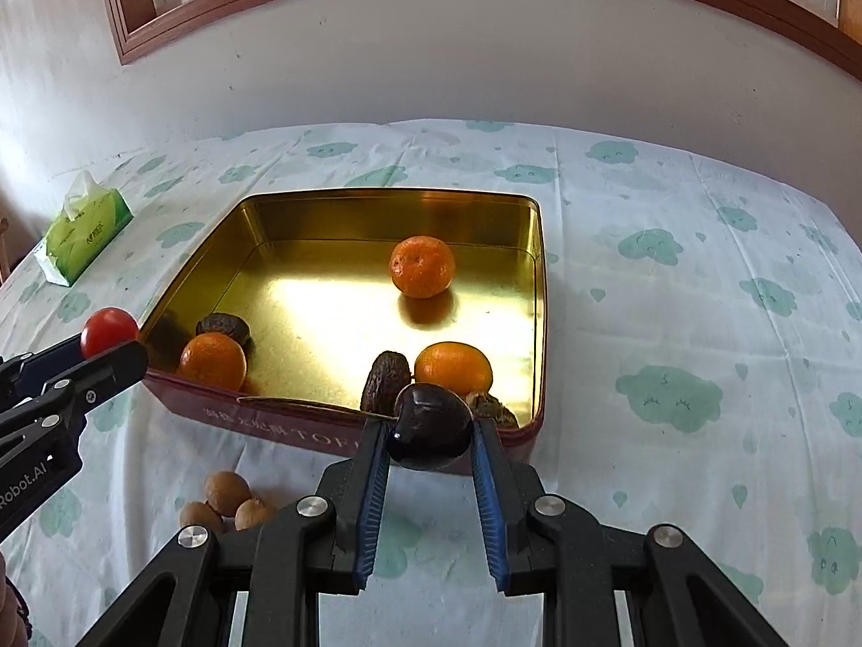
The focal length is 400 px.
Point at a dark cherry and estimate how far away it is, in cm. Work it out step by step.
Location: (429, 437)
Endpoints: (422, 469), (440, 387)
Apparent size = √((440 - 422)² + (469 - 387)²) = 84 px
Actual size ≈ 2.5 cm
Distance = focal length × actual size / apparent size = 400 × 2.5 / 84 = 11.9 cm
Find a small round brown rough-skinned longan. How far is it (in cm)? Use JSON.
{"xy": [227, 489], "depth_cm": 16.9}
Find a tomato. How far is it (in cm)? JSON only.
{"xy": [112, 325], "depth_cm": 13.5}
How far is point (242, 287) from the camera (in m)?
0.294
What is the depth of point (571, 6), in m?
0.397
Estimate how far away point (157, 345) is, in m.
0.217
